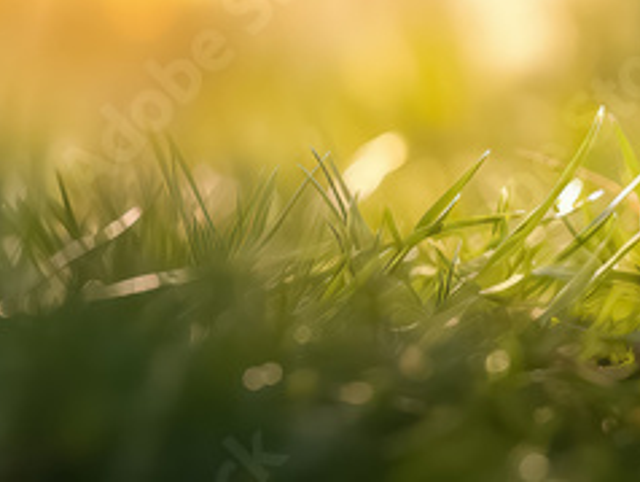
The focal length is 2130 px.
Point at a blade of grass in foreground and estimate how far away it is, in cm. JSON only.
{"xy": [549, 197], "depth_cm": 65.3}
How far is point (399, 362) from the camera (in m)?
0.57
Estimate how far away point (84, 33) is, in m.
1.15
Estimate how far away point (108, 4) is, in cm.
114.8
